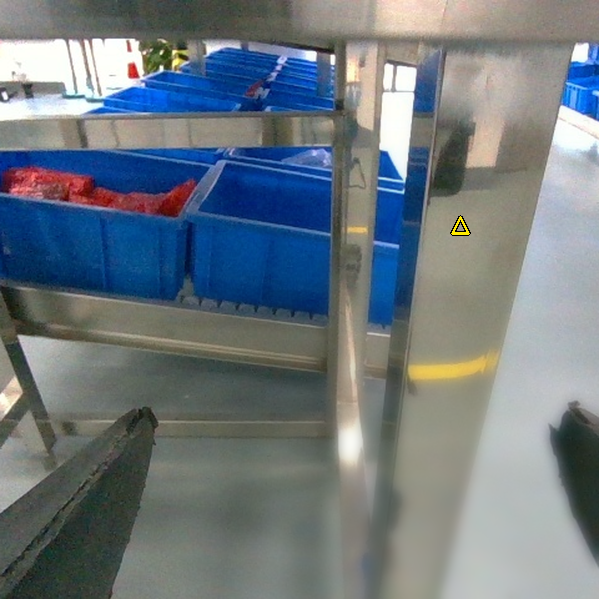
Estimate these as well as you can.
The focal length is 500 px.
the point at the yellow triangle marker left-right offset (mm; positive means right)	41
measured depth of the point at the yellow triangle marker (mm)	165
